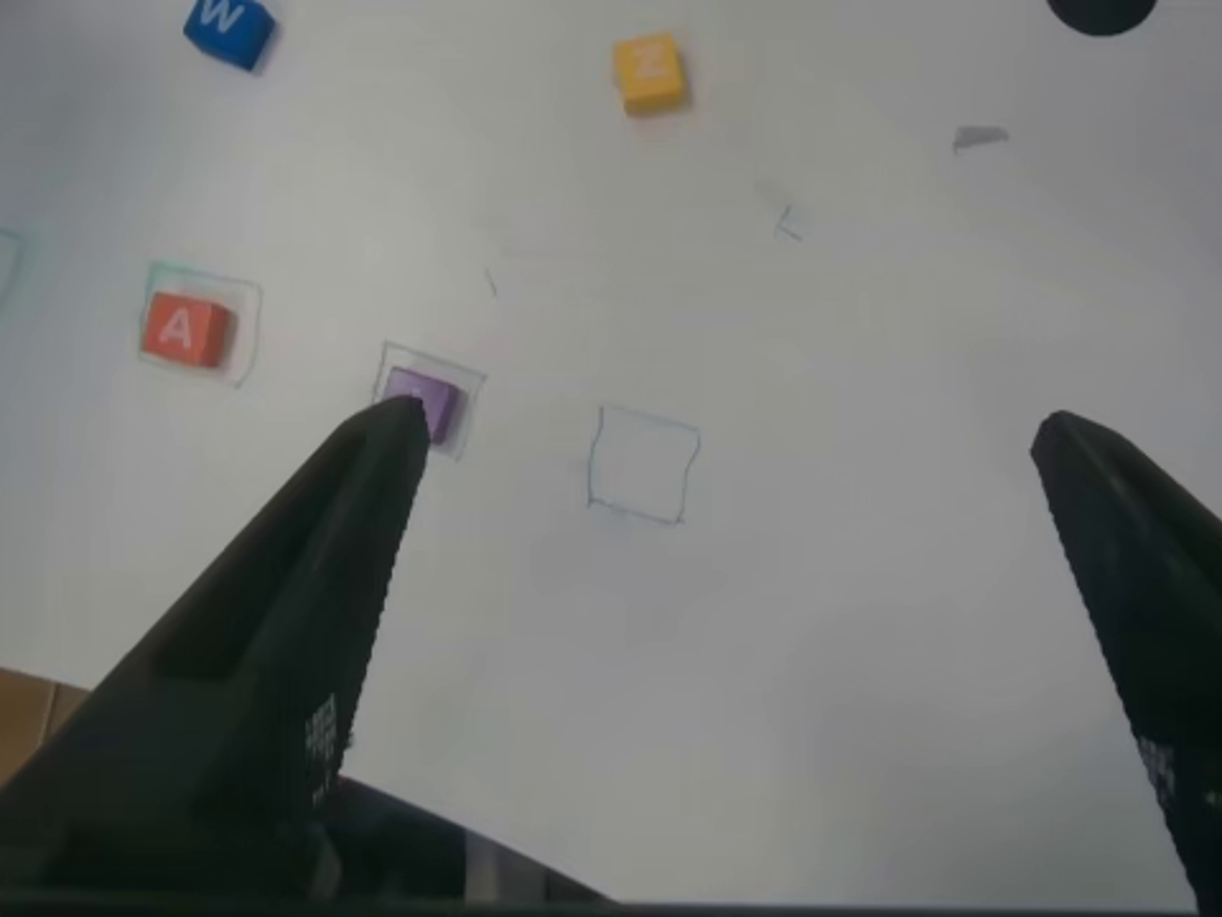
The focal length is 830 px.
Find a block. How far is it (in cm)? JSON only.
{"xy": [653, 85], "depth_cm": 39.5}
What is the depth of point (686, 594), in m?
0.399
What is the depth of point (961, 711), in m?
0.396
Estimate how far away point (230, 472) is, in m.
0.402
